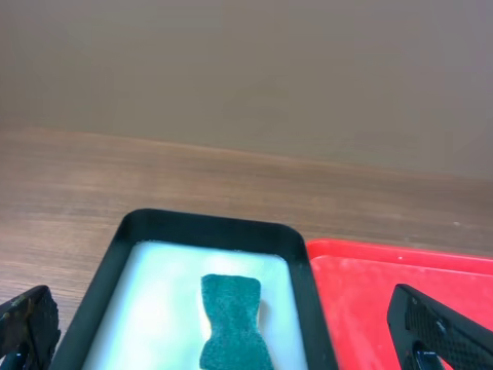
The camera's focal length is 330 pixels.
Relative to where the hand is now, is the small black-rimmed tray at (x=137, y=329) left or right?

For alignment with the small black-rimmed tray at (x=137, y=329), the direction of travel is left.

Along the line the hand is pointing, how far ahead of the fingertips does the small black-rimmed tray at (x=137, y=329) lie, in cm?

Measured along the approach axis, the fingertips are short of the small black-rimmed tray at (x=137, y=329) by 12.2 cm.

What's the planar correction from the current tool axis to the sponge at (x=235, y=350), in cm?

The alignment correction needed for the sponge at (x=235, y=350) in the gripper frame is 0.9 cm right and 13.8 cm down.

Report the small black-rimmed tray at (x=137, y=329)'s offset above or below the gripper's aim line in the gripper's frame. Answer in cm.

The up/down offset of the small black-rimmed tray at (x=137, y=329) from the tool axis, in the end effector's frame, is 15.3 cm down.

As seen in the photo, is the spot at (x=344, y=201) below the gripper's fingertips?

No.

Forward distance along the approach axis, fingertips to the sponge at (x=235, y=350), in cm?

Moving straight along its axis, the tool tip reaches the level of the sponge at (x=235, y=350) after 9.0 cm.

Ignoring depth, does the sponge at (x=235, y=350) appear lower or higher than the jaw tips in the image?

The sponge at (x=235, y=350) is lower in the image.

